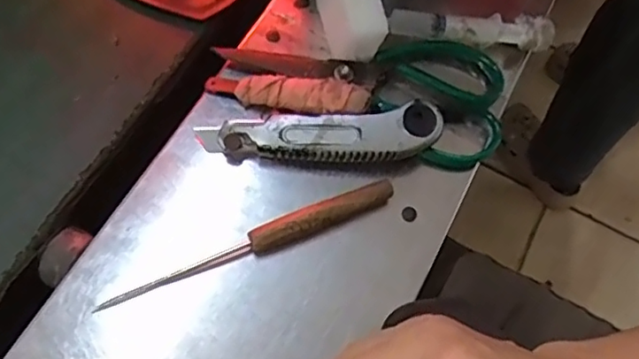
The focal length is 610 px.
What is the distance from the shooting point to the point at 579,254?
4.630ft

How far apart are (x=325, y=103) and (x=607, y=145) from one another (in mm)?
1192

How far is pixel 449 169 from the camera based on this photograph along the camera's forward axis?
433mm

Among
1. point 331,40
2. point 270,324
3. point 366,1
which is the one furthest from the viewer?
point 331,40

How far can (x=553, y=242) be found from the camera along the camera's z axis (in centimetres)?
141.9

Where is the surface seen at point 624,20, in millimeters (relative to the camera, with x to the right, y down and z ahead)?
(534, -278, 1068)

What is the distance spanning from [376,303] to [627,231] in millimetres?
1158

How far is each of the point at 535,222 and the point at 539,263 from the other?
0.14 m

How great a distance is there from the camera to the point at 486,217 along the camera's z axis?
1.39 meters

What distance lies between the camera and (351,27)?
426mm

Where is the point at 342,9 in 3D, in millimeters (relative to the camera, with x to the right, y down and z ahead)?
(16, -119, 427)

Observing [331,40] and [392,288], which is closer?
[392,288]

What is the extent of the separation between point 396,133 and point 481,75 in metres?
0.10

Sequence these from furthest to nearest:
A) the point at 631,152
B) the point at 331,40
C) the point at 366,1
the point at 631,152 > the point at 331,40 > the point at 366,1

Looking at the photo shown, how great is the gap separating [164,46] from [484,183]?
1.04 m

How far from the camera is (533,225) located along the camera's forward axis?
4.554ft

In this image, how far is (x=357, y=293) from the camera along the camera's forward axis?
387 millimetres

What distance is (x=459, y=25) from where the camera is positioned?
1.482 ft

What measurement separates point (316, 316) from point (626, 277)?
4.095ft

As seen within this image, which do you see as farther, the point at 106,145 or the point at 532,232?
the point at 532,232

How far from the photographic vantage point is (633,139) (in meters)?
1.34

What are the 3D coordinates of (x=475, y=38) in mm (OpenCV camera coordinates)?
(120, -108, 467)

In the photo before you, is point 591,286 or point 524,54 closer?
point 524,54
